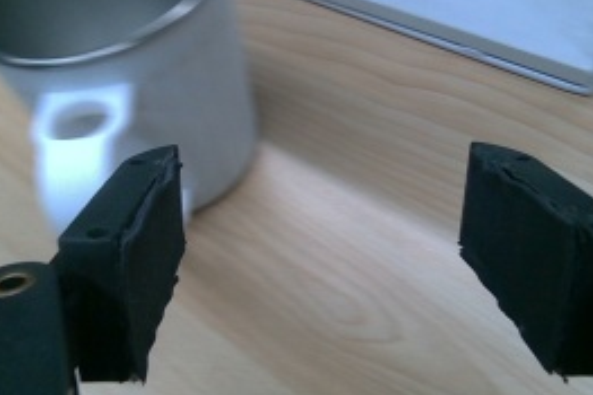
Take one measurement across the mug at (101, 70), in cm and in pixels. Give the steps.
Actual size: about 7.1 cm
Edge pixels: (15, 91), (237, 39)
Apparent size = sqrt((237 - 15)^2 + (91 - 39)^2) = 228 px
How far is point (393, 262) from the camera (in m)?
0.196
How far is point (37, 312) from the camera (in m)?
0.060
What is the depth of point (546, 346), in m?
0.074
